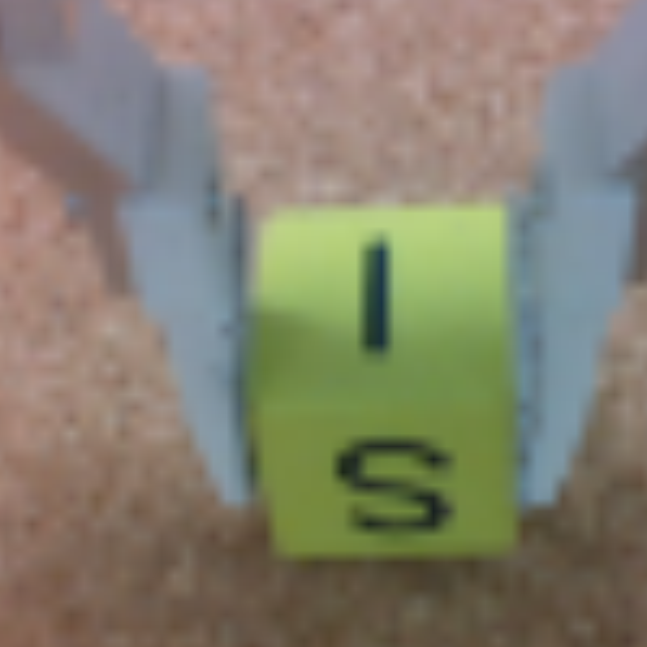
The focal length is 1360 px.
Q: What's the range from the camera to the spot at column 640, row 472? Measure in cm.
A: 19.7 centimetres
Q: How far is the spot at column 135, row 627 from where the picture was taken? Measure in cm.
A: 19.2 centimetres
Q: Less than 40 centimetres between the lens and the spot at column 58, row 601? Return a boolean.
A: True
